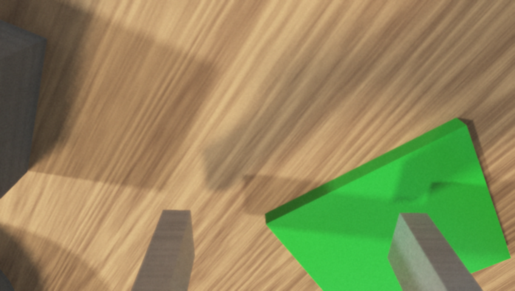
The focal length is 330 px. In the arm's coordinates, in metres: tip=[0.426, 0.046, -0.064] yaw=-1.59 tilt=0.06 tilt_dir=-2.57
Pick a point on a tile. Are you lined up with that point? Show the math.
Tile: at (370, 204)
Going straight down, the gripper lands at: (284, 184)
Gap right in the picture ≈ 0.032 m
Gap up in the picture ≈ -0.005 m
Picture right, in the arm's axes = (cos(yaw), sin(yaw)) = (cos(-1.59), sin(-1.59)) = (-0.019, -1.000)
Picture up, in the arm's axes = (-sin(yaw), cos(yaw)) = (1.000, -0.019)
Move = gap right * picture right + gap up * picture up = 0.032 * (-0.019, -1.000) + (-0.005) * (1.000, -0.019) = (-0.006, -0.032) m
New position = tip + move = (0.426, 0.046) + (-0.006, -0.032) = (0.420, 0.014) m
Length of the move = sqrt((-0.006)^2 + (-0.032)^2) = 0.033 m
Lined up (within 0.02 m)? 0.033 >= 0.02, so no
